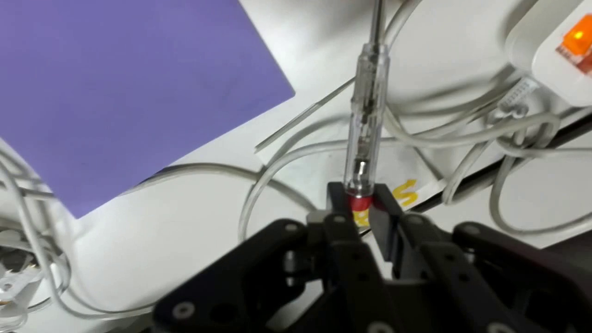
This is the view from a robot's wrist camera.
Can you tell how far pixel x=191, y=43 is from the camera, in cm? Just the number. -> 26.7
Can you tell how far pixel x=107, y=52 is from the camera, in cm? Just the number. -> 26.9
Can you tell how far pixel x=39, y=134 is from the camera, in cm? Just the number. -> 31.0
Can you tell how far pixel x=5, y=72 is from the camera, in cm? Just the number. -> 27.6
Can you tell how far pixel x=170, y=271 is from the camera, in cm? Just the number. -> 44.7
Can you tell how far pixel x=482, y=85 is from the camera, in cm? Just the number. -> 28.9
